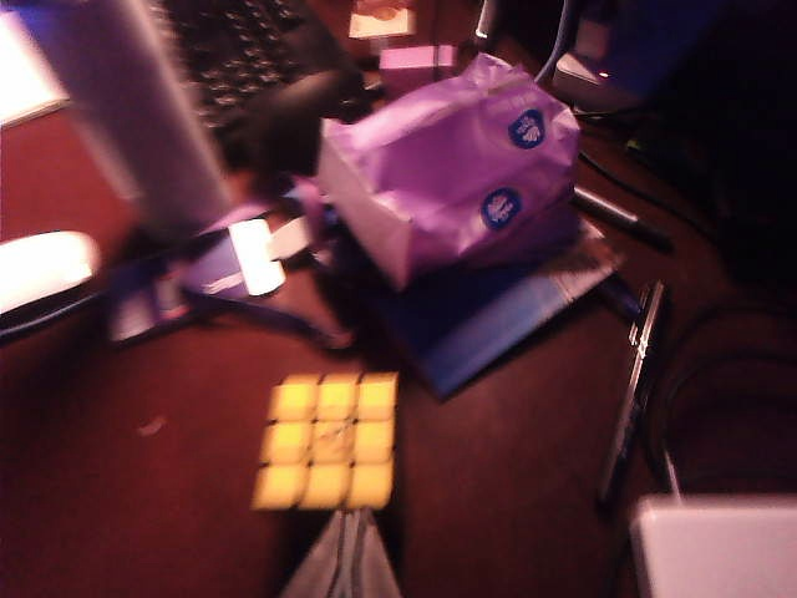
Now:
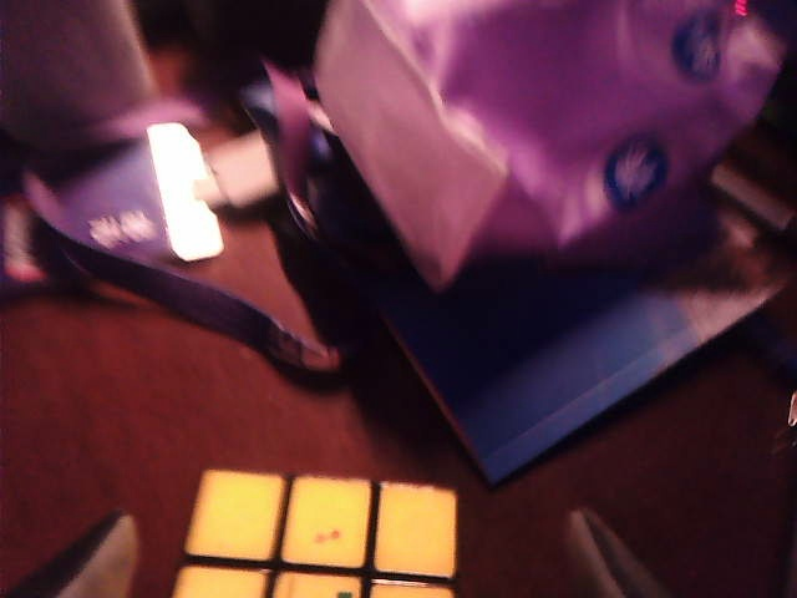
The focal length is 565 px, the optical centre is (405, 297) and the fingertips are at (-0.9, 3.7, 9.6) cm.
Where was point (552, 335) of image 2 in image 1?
[473, 310]
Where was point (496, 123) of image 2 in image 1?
[407, 197]
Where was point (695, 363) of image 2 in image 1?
[570, 314]
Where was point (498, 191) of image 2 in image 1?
[409, 233]
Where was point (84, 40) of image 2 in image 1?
[189, 180]
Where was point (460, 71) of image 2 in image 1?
[382, 173]
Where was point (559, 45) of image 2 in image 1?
[440, 147]
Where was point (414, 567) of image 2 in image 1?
[374, 415]
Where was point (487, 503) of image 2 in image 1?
[437, 410]
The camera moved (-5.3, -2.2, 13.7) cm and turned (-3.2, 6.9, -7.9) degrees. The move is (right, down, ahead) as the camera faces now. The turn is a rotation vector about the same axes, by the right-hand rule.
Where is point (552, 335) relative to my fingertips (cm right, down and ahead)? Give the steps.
Same point in image 1: (473, 310)
Lens distortion: small
Without the rotation = (473, 310) rotated by (3.2, -6.9, 7.9) degrees = (405, 283)
Parallax in x = 405 − 552 = -147 px
Pixels from centre = 405 − 405 = 0 px
Depth = (focal length × move right − pixels from centre × move ahead) ÷ parallax = (565 × (-5.3) − 0 × 13.7) ÷ (-147) = (-2994.5 − 0) ÷ (-147) = -2994.5 ÷ (-147) = 20.4 cm
Right of the camera = (x − centre x) × depth ÷ focal length = (552 − 405) × 20.4 ÷ 565 = 5.3 cm
Down from the camera = (y − centre y) × depth ÷ focal length = (335 − 297) × 20.4 ÷ 565 = 1.4 cm
From the fingertips = (right, down, depth) − fingertips = (5.3, 1.4, 20.4) − (-0.9, 3.7, 9.6) = (6.2, -2.3, 10.8) cm
Between the fingers? no
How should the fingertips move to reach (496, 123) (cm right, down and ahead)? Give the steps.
Same point in image 1: (407, 197)
Lens distortion: small
Without the rotation = (407, 197) rotated by (3.2, -6.9, 7.9) degrees = (355, 160)
Parallax in x = 355 − 496 = -141 px
Pixels from centre = 355 − 405 = -50 px
Depth = (focal length × move right − pixels from centre × move ahead) ÷ parallax = (565 × (-5.3) − (-50) × 13.7) ÷ (-141) = (-2994.5 − (-685)) ÷ (-141) = -2309.5 ÷ (-141) = 16.4 cm
Right of the camera = (x − centre x) × depth ÷ focal length = (496 − 405) × 16.4 ÷ 565 = 2.6 cm
Down from the camera = (y − centre y) × depth ÷ focal length = (123 − 297) × 16.4 ÷ 565 = -5.1 cm
From the fingertips = (right, down, depth) − fingertips = (2.6, -5.1, 16.4) − (-0.9, 3.7, 9.6) = (3.5, -8.8, 6.8) cm
Between the fingers? no
